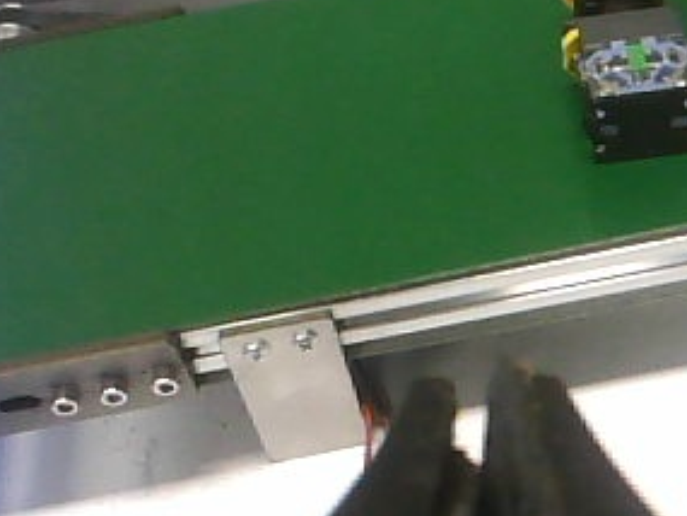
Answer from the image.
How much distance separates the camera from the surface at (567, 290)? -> Approx. 347 mm
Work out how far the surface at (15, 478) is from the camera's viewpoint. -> Approx. 414 mm
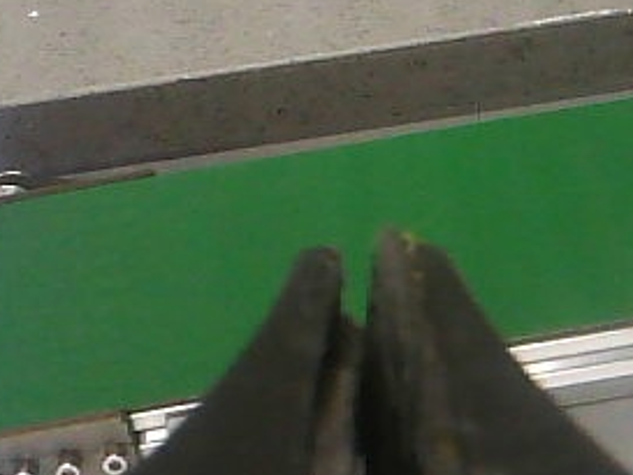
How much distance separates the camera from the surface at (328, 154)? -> Approx. 506 mm
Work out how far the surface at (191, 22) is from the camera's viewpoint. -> Approx. 595 mm
